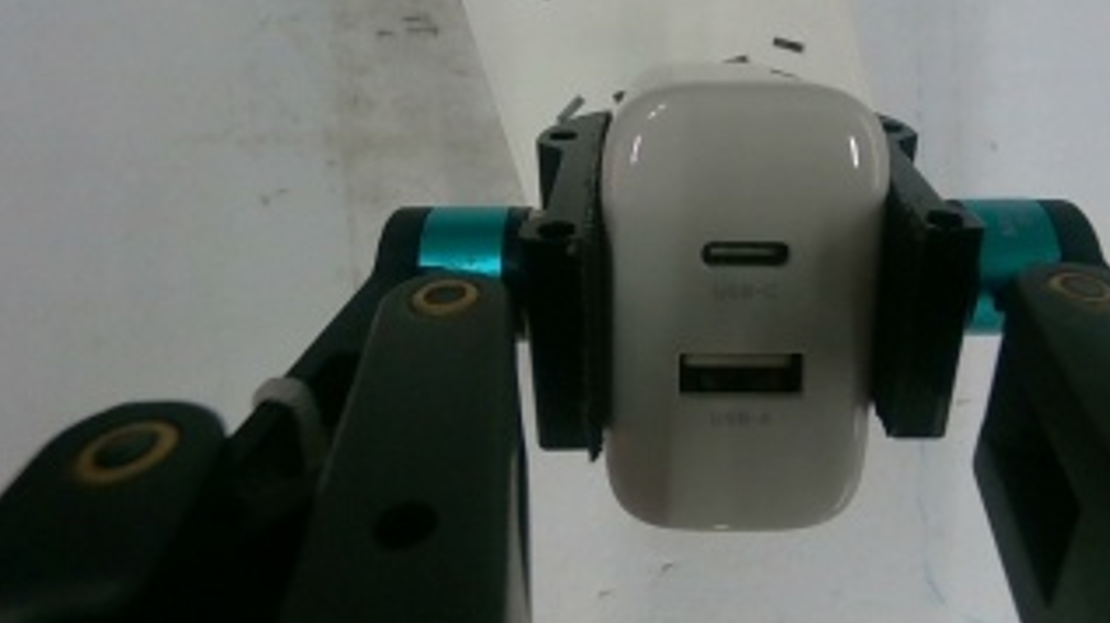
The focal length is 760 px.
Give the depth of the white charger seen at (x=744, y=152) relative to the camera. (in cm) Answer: 9.1 centimeters
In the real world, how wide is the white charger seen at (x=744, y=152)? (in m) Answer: 0.032 meters
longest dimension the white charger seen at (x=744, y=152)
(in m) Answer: 0.060 meters
